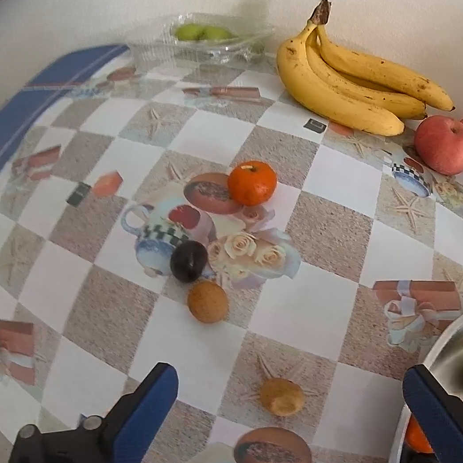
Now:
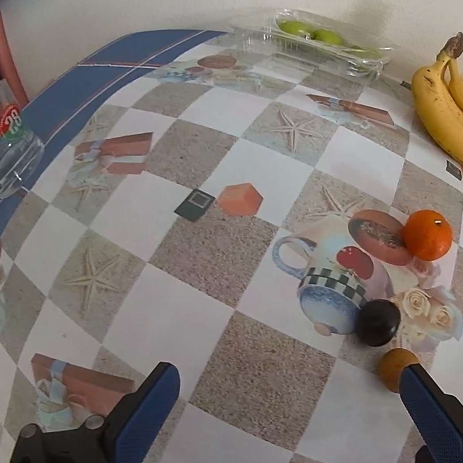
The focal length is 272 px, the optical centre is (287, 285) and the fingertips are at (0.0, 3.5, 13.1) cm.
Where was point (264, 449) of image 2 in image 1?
[106, 371]
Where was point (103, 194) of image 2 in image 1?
[26, 197]
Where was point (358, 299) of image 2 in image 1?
[179, 245]
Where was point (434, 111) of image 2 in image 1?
[294, 76]
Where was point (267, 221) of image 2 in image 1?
[122, 196]
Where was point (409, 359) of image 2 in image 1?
[206, 290]
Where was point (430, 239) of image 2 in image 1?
[241, 184]
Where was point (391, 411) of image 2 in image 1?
[200, 340]
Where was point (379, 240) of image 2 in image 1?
[210, 196]
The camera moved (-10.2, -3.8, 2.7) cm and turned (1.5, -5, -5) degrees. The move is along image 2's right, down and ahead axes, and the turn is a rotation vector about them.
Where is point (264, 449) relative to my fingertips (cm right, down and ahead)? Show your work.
Match in image 1: (106, 371)
Lens distortion: too large to triangulate
Estimated depth ≈ 13.0 cm
Right of the camera ≈ -1.3 cm
Down from the camera ≈ 9.0 cm
From the fingertips = (right, down, depth) − fingertips = (-1.3, 9.0, 13.0) − (0.0, 3.5, 13.1) = (-1.3, 5.5, -0.1) cm
Between the fingers? no
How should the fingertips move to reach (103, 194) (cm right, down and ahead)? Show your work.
Match in image 1: (26, 197)
Lens distortion: too large to triangulate
Estimated depth ≈ 16.8 cm
Right of the camera ≈ -14.4 cm
Down from the camera ≈ -7.1 cm
From the fingertips = (right, down, depth) − fingertips = (-14.4, -7.1, 16.8) − (0.0, 3.5, 13.1) = (-14.4, -10.6, 3.7) cm
Between the fingers? no
